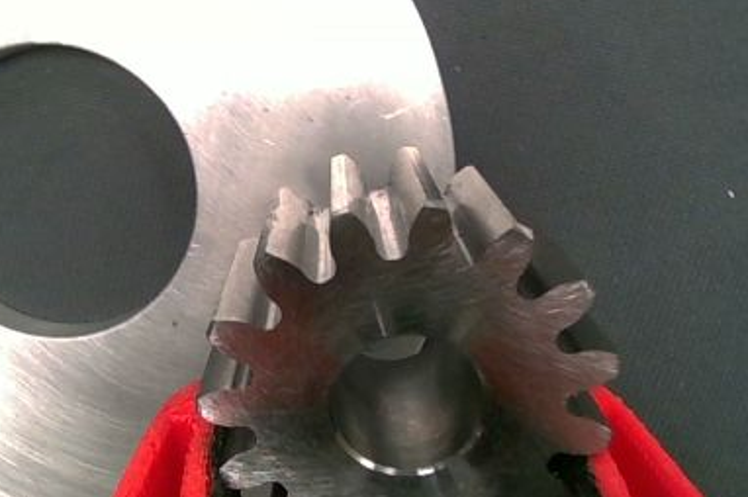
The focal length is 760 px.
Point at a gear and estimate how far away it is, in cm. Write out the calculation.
Location: (406, 392)
Edges: (282, 488), (532, 243)
Size in pixels = √((532 − 282)² + (488 − 243)²) = 350 px
Real size ≈ 3.5 cm
Depth = focal length × real size ÷ size in pixels = 760 × 3.5 ÷ 350 = 7.6 cm
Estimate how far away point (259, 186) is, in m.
0.129
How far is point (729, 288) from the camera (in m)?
0.138
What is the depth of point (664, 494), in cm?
7.0
